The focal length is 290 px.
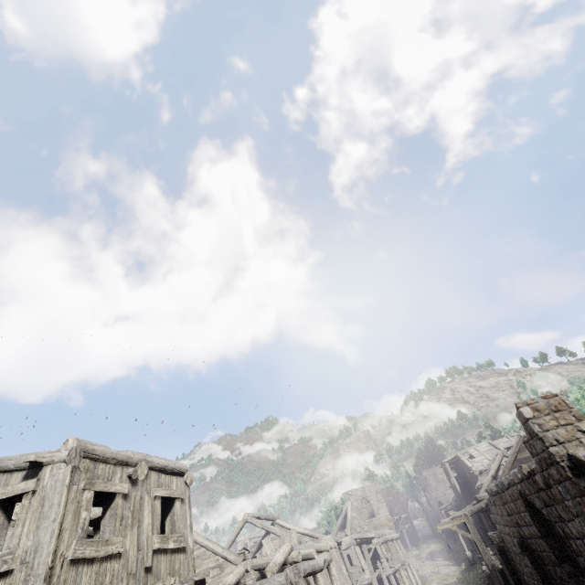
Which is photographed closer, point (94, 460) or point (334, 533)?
point (94, 460)

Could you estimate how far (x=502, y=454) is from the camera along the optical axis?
29984 millimetres

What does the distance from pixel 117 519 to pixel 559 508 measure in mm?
12639

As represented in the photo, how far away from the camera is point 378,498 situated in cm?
4672

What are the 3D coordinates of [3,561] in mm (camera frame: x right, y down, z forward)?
(-5560, 5173, 5621)

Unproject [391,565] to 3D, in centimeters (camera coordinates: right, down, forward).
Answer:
(951, 2616, 2805)

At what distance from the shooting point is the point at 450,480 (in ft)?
144

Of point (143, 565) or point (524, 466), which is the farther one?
point (524, 466)

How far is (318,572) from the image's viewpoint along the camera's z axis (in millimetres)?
14328

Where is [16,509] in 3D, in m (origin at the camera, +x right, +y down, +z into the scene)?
(-8.40, 6.62, 8.91)

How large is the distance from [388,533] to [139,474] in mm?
36856

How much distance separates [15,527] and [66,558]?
49.9 inches

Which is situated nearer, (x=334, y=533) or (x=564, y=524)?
(x=564, y=524)

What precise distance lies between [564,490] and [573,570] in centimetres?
562

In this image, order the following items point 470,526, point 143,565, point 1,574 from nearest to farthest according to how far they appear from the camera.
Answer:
point 1,574, point 143,565, point 470,526

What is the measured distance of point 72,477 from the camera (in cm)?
661

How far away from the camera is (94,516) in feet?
33.5

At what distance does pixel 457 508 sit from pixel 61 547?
57.4 m

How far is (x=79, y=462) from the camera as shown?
686cm

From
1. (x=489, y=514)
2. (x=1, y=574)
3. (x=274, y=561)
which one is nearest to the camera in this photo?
(x=1, y=574)

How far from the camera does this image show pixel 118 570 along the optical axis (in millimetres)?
6637

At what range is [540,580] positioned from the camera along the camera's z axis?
475 inches

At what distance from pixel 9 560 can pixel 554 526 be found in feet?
48.9
